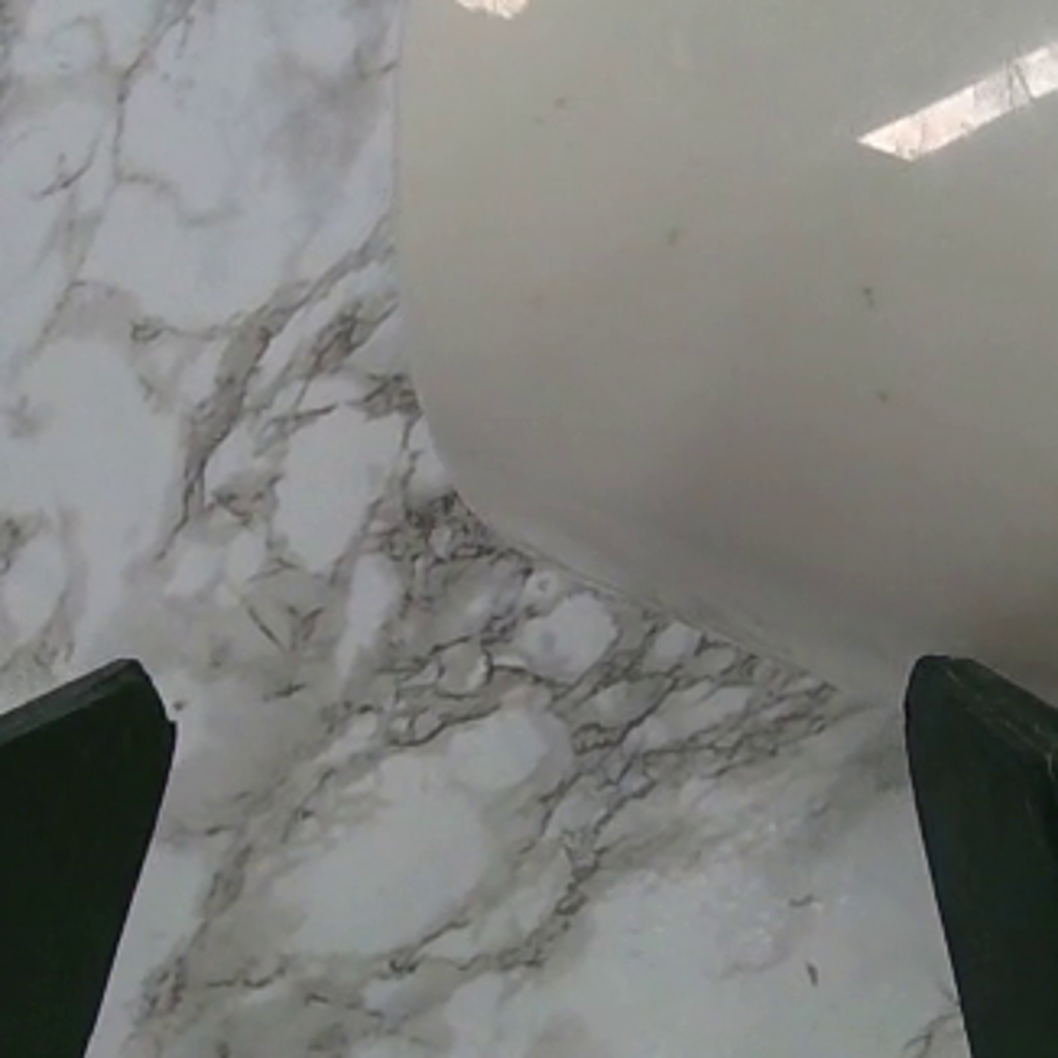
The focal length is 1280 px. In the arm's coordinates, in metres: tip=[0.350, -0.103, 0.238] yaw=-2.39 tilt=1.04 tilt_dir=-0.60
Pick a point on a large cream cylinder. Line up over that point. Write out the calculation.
Large cream cylinder: at (1007, 222)
Spot straight below the gripper: (837, 692)
Error right in the image: about 0.056 m
Error up in the image: about 0.042 m
Image right, in the arm's axes = (cos(yaw), sin(yaw)) = (cos(-2.39), sin(-2.39)) = (-0.731, -0.683)
Image up, in the arm's axes = (-sin(yaw), cos(yaw)) = (0.683, -0.731)
Move = error right * image right + error up * image up = 0.056 * (-0.731, -0.683) + 0.042 * (0.683, -0.731) = (-0.012, -0.069) m
New position = tip + move = (0.350, -0.103) + (-0.012, -0.069) = (0.338, -0.172) m
Distance to move = sqrt((-0.012)^2 + (-0.069)^2) = 0.070 m
Lined up before moving (within 0.02 m)? 0.070 >= 0.02, so no
